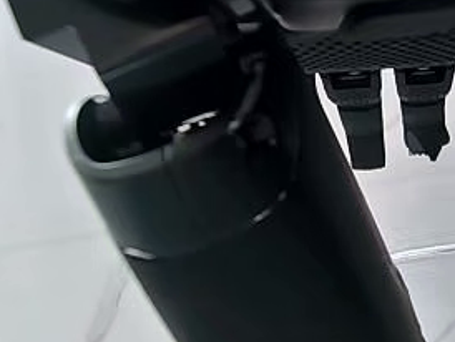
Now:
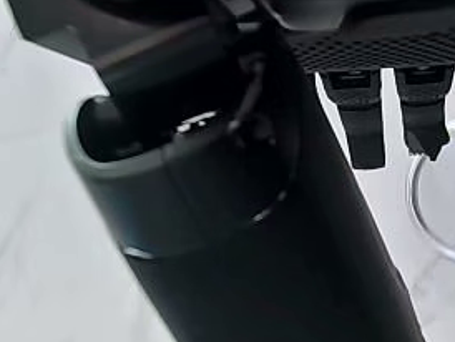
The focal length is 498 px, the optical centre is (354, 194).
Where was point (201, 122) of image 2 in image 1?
on the gripper
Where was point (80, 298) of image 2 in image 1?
out of view
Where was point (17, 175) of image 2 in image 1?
out of view
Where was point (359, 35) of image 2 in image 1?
on the gripper
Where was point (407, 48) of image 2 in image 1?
on the gripper
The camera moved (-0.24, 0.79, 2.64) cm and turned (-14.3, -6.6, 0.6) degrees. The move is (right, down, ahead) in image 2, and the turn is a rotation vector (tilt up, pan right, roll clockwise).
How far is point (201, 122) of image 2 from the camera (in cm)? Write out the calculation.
Match in image 1: it moves with the camera, so can't triangulate
Depth ≈ 5.9 cm
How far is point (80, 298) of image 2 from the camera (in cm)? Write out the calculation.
Match in image 1: out of view, so can't triangulate
Depth ≈ 95.7 cm
